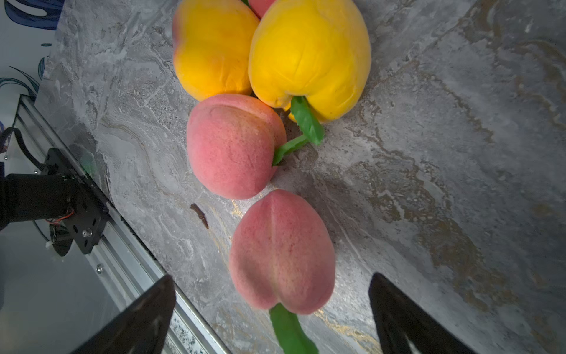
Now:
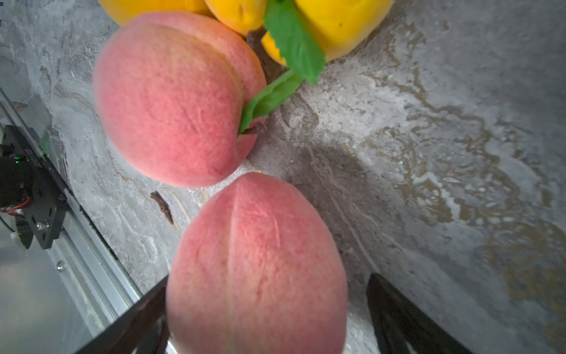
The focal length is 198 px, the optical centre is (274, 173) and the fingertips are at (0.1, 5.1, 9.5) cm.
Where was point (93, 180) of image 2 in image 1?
[135, 195]
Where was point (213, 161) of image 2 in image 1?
[258, 183]
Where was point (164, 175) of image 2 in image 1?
[229, 191]
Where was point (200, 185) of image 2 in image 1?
[246, 198]
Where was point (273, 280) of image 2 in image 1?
[297, 244]
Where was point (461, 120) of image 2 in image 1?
[402, 159]
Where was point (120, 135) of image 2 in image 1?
[209, 169]
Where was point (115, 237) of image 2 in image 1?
[154, 241]
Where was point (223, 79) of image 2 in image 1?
[267, 138]
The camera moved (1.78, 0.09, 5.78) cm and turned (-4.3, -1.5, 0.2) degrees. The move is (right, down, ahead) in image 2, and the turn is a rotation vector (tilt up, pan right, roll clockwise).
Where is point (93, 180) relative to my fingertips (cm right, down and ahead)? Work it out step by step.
Same point in image 1: (135, 195)
Lens distortion: small
Corrected for the turn = (135, 195) rotated by (4.3, 1.5, -0.2) degrees = (143, 180)
Disparity in x = 143 − 93 = 50 px
Pixels from centre = 143 − 274 = -131 px
Depth = (focal length × move right − pixels from centre × move ahead) ÷ disparity = (198 × 1.78 − (-131) × 5.78) ÷ 50 = (352.44 − (-757.18)) ÷ 50 = 1109.62 ÷ 50 = 22.2 cm
Right of the camera = (x − centre x) × depth ÷ focal length = (93 − 274) × 22.2 ÷ 198 = -20.3 cm
Down from the camera = (y − centre y) × depth ÷ focal length = (180 − 173) × 22.2 ÷ 198 = 0.8 cm
Offset = (right, down, depth) − fingertips = (-20.3, 0.8, 22.2) − (0.1, 5.1, 9.5) = (-20.4, -4.3, 12.7) cm
Would closing now pinch that exact spot? no
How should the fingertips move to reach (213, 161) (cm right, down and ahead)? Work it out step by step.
Same point in image 1: (258, 183)
Lens distortion: small
Corrected for the turn = (258, 183) rotated by (4.3, 1.5, -0.2) degrees = (263, 168)
Disparity in x = 263 − 213 = 50 px
Pixels from centre = 263 − 274 = -11 px
Depth = (focal length × move right − pixels from centre × move ahead) ÷ disparity = (198 × 1.78 − (-11) × 5.78) ÷ 50 = (352.44 − (-63.58)) ÷ 50 = 416.02 ÷ 50 = 8.3 cm
Right of the camera = (x − centre x) × depth ÷ focal length = (213 − 274) × 8.3 ÷ 198 = -2.6 cm
Down from the camera = (y − centre y) × depth ÷ focal length = (161 − 173) × 8.3 ÷ 198 = -0.5 cm
Offset = (right, down, depth) − fingertips = (-2.6, -0.5, 8.3) − (0.1, 5.1, 9.5) = (-2.7, -5.6, -1.2) cm
Would closing now pinch that exact spot? no
